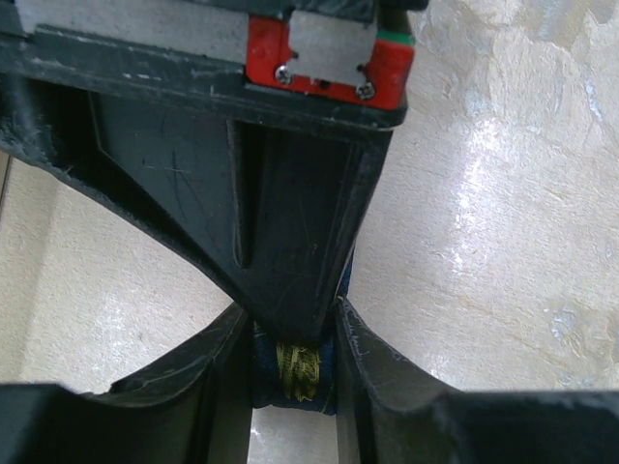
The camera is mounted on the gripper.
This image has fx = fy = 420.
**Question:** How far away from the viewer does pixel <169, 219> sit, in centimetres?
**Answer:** 9.5 centimetres

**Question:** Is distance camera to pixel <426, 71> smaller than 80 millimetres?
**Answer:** no

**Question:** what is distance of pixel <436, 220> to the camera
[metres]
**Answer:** 0.154 metres

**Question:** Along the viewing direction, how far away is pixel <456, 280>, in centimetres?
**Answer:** 15.4 centimetres

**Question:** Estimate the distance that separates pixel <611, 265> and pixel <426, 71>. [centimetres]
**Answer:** 10.1 centimetres

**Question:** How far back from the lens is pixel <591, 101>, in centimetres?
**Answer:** 15.4 centimetres

